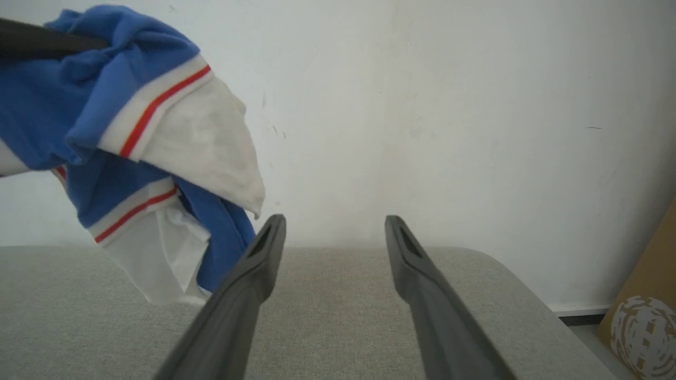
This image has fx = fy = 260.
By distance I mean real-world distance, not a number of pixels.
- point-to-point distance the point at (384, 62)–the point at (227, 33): 0.285 m
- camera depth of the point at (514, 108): 0.507 m
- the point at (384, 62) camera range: 0.476 m
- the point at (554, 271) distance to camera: 0.651 m
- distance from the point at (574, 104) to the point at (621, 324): 0.565 m
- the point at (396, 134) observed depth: 0.524 m
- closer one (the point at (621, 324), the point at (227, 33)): The point at (227, 33)
